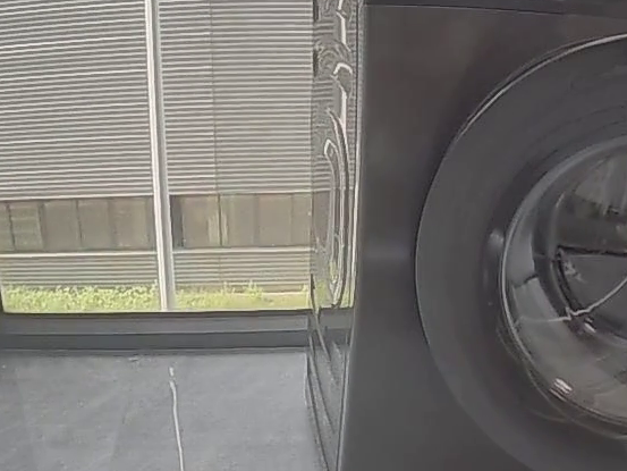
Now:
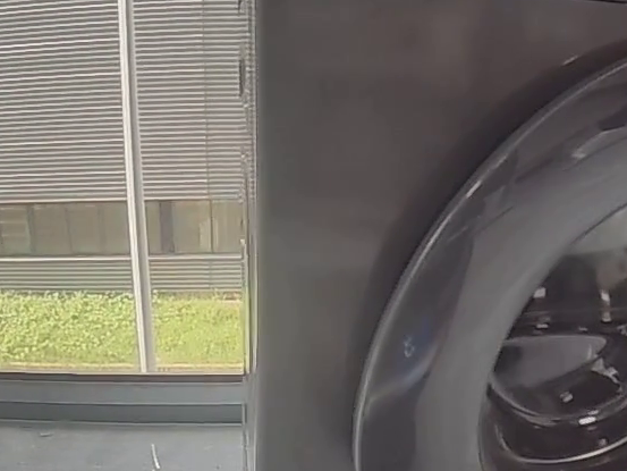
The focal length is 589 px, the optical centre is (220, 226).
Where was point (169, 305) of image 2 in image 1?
[235, 251]
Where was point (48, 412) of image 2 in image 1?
[133, 343]
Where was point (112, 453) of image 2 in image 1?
[191, 371]
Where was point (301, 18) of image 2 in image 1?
[389, 23]
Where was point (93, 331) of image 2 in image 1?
[171, 275]
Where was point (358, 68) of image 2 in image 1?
[419, 50]
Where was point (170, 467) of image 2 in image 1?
[241, 379]
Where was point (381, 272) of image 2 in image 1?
[431, 166]
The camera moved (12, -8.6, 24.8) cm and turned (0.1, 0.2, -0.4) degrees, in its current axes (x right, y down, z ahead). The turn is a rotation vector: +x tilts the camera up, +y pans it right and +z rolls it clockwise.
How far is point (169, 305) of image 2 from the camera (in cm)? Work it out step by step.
In image 1: (235, 251)
Lens distortion: small
Corrected for the turn = (235, 251) rotated by (-0.1, -0.2, 0.4) degrees = (233, 252)
Shift in x = 233 - 169 = 64 px
Pixels from centre = 233 - 220 = 13 px
Depth = (focal length * move right - pixels from centre * move ahead) / shift = (589 * 12 - 13 * 24.8) / 64 = (7068 - 322.4) / 64 = 6745.6 / 64 = 105.4 cm
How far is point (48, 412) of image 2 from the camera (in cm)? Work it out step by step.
In image 1: (133, 343)
Lens distortion: too large to triangulate
Depth ≈ 105.5 cm
